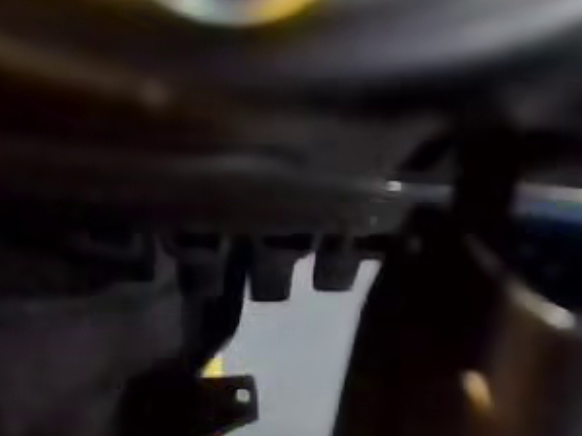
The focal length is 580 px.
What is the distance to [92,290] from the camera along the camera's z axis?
100mm

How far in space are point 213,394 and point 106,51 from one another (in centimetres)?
11.2

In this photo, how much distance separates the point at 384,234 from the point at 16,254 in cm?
5.3

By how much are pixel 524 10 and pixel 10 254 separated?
0.069 metres

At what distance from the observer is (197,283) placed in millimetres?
128

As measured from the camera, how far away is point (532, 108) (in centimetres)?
5.3

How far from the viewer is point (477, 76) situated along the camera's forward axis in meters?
0.050

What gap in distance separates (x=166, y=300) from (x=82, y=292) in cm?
2.7

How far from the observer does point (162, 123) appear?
51 mm

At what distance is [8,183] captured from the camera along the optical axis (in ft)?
0.197

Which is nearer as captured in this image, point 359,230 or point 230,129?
point 230,129

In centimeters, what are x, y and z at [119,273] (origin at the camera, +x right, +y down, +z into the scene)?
(-3.2, 1.0, 10.8)

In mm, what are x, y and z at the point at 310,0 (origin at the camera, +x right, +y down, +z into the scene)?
(1, -16, 48)

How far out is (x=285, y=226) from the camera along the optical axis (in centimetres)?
7.9

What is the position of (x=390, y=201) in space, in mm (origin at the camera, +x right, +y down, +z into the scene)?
(11, -1, 68)

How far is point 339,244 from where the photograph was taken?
10.3 cm

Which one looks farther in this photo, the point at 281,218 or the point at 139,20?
the point at 281,218

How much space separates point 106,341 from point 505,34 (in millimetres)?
82

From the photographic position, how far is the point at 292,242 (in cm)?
10.8

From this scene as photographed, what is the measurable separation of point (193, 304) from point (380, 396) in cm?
8.1
